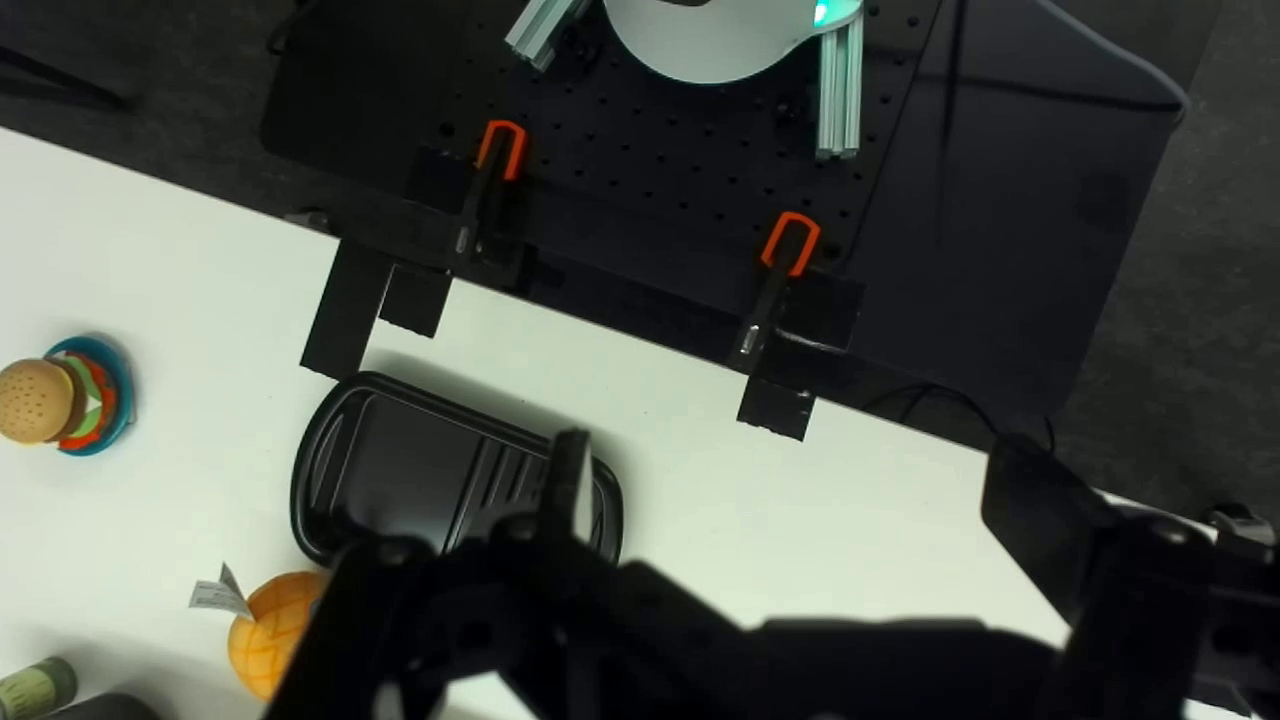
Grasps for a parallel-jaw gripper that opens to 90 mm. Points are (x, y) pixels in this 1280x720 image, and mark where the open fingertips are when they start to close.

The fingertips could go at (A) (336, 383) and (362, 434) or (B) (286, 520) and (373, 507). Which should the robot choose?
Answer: A

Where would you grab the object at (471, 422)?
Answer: [[337, 367], [369, 437]]

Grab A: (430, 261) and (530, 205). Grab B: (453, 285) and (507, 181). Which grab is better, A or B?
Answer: A

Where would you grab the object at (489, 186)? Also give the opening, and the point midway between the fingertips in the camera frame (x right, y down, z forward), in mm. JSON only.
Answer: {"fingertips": [[449, 201], [524, 219]], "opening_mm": 55, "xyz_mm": [-108, -106, 511]}

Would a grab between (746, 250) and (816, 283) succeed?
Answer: Yes

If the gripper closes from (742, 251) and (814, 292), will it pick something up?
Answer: Yes

